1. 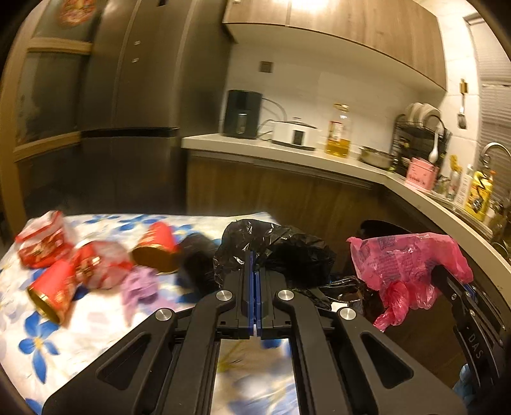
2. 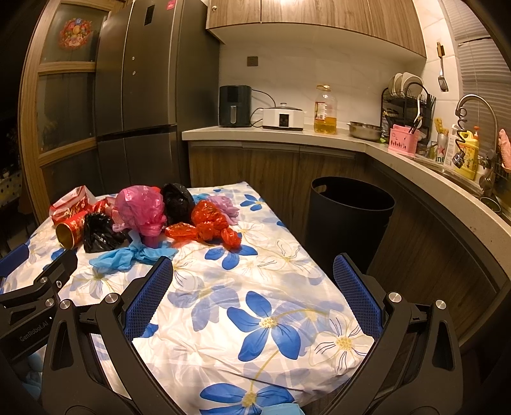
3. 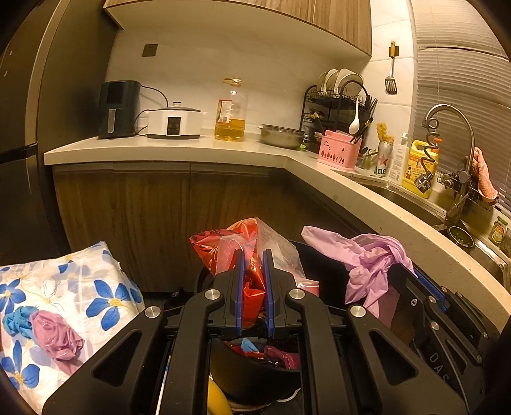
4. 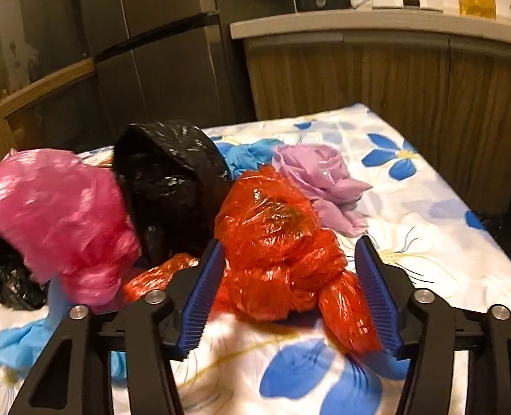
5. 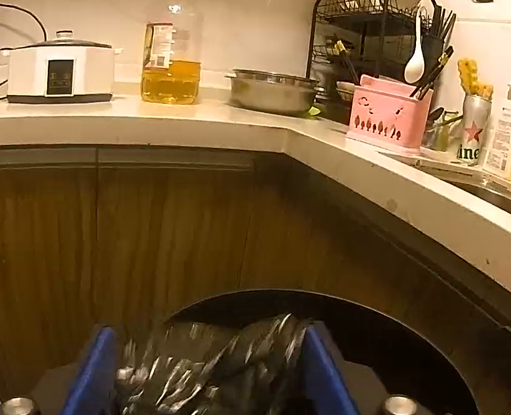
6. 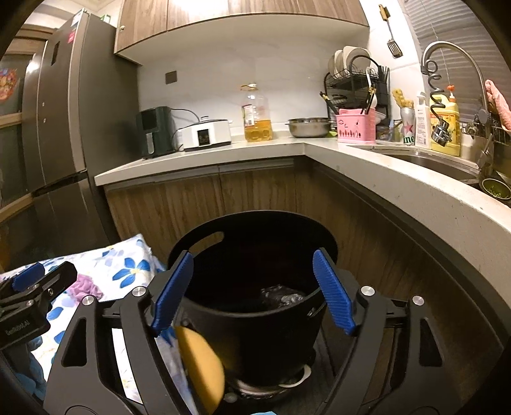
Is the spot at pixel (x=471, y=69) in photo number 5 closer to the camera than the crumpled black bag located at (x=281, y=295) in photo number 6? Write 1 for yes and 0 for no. 0
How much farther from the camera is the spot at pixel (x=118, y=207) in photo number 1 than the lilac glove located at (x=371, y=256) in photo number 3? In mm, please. 768
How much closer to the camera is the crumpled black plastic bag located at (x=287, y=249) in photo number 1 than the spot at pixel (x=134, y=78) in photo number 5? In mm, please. 967
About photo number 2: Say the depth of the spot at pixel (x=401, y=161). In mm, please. 477
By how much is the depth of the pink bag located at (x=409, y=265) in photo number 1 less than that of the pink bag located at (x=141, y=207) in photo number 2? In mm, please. 156
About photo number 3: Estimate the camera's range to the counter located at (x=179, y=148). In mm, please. 589
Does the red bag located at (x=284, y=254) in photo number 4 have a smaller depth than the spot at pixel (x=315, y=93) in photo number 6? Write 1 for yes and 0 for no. 1
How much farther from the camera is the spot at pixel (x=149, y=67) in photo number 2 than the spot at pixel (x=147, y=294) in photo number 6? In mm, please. 662
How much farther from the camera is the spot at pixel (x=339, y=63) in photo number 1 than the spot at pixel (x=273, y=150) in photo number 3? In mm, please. 194
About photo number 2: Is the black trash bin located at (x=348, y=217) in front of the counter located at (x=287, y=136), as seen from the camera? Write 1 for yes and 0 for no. 1
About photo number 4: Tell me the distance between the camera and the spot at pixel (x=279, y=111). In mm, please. 858
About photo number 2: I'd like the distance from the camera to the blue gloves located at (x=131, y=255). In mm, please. 268
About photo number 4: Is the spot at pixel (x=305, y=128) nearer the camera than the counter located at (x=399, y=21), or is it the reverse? spot at pixel (x=305, y=128)
